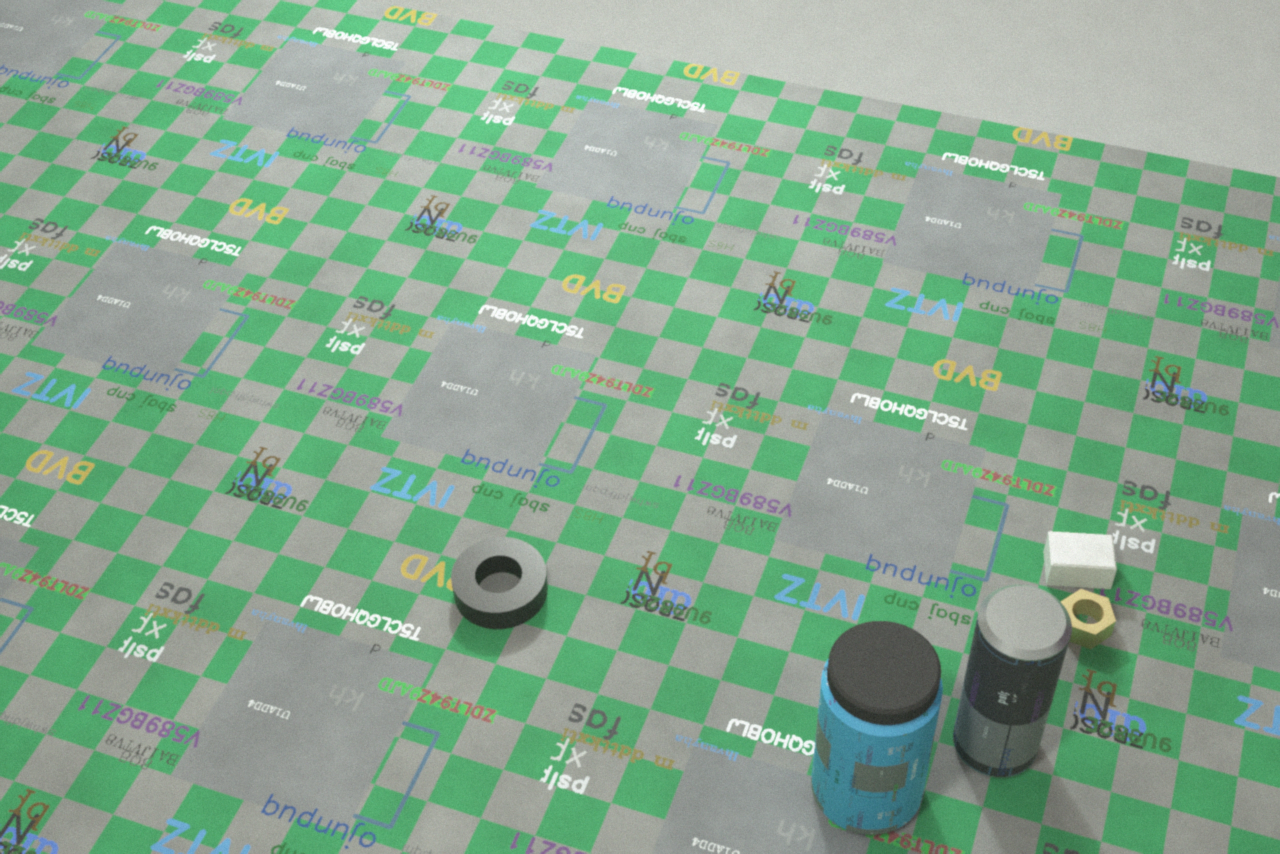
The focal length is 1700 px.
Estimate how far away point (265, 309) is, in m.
1.349
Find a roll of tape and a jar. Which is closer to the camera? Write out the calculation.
Roll of tape: pixel (507, 602), depth ≈ 112.5 cm
Jar: pixel (875, 726), depth ≈ 93.8 cm
Depths: 93.8 < 112.5
Answer: jar
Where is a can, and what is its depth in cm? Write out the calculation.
Position in the image: (1010, 679)
Edges: (966, 668), (1054, 693)
Size in pixels = √((1054 − 966)² + (693 − 668)²) = 91 px
True size ≈ 5.1 cm
Distance = focal length × true size / size in pixels = 1700 × 5.1 / 91 = 95.3 cm
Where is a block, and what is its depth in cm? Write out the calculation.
Position in the image: (1079, 560)
Edges: (1044, 558), (1115, 562)
Size in pixels = √((1115 − 1044)² + (562 − 558)²) = 71 px
True size ≈ 4.7 cm
Distance = focal length × true size / size in pixels = 1700 × 4.7 / 71 = 112.5 cm
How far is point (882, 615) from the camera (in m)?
1.134
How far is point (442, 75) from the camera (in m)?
1.557
